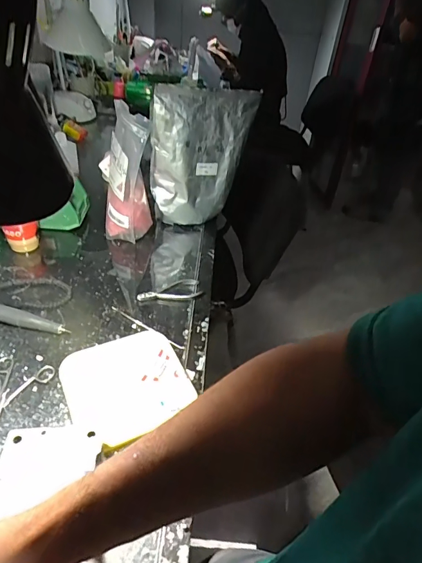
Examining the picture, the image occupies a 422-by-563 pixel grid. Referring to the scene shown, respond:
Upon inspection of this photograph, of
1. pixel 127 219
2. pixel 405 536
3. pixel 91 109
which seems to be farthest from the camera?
pixel 91 109

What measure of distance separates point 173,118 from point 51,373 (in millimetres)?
559

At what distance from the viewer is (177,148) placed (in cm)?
88.7

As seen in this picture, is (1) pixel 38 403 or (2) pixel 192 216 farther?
(2) pixel 192 216

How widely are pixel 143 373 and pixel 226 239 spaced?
1.073 m

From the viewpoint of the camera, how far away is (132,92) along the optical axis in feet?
5.787

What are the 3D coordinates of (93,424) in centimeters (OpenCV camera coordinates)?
(-16.3, 19.8, 56.9)

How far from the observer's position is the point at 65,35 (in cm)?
115.6

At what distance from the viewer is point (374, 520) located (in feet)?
0.693

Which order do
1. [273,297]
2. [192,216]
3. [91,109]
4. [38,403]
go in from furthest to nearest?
[273,297] > [91,109] > [192,216] > [38,403]

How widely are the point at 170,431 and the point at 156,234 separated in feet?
2.585

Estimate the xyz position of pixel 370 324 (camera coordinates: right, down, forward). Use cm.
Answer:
(11.1, 3.0, 28.7)

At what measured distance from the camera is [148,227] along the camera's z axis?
3.060 feet

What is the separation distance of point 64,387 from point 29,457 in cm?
13.9

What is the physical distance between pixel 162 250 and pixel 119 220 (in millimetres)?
181

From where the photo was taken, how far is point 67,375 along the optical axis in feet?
2.056

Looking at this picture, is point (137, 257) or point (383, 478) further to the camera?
point (137, 257)

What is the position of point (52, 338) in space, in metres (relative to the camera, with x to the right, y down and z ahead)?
(-0.269, 0.096, 0.694)

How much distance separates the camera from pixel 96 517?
249mm

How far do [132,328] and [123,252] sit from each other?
243 millimetres

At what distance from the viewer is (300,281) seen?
192.2 cm

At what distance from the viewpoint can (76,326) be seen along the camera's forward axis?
0.716 metres

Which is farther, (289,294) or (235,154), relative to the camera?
(289,294)
